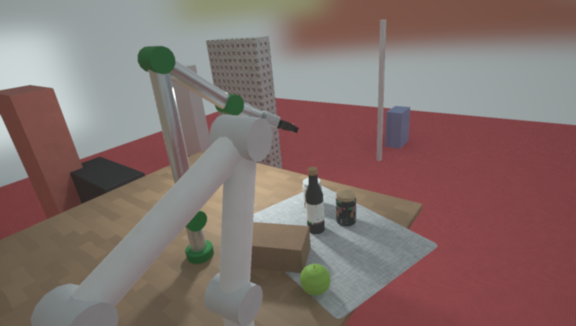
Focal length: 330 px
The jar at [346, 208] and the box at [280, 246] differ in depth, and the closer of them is the box.
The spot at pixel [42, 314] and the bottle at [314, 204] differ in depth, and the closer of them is the spot at pixel [42, 314].
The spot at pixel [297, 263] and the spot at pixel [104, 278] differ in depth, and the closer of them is the spot at pixel [104, 278].
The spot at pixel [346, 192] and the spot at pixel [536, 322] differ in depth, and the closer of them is the spot at pixel [346, 192].
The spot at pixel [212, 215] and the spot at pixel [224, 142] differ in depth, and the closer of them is the spot at pixel [224, 142].
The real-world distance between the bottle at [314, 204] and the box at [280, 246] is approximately 19.8 cm.
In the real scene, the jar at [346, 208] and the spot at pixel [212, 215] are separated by 52.1 cm, point to point.
